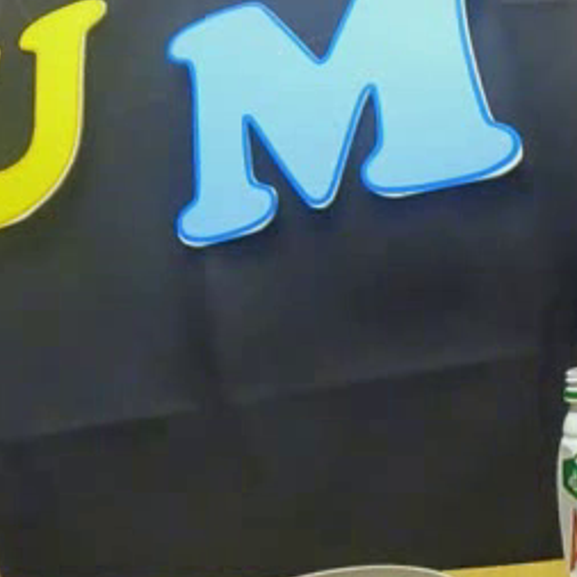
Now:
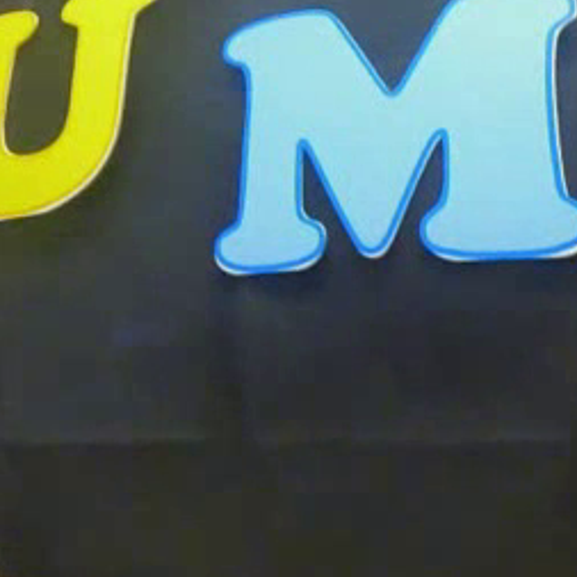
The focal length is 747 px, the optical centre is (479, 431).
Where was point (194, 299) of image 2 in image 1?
[164, 277]
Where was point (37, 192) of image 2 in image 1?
[12, 203]
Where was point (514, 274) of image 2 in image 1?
[455, 202]
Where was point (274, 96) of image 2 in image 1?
[217, 83]
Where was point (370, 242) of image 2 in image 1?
[317, 194]
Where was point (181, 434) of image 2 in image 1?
[163, 404]
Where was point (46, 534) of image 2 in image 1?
[46, 525]
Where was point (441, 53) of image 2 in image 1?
[361, 19]
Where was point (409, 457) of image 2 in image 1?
[381, 394]
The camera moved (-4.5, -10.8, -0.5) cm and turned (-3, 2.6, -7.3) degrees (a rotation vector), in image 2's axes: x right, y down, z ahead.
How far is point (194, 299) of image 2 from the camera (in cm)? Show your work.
Same point in image 1: (164, 277)
Lens distortion: too large to triangulate
Depth ≈ 63.2 cm
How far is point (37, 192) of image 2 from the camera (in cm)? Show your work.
Same point in image 1: (12, 203)
Lens distortion: too large to triangulate
Depth ≈ 62.3 cm
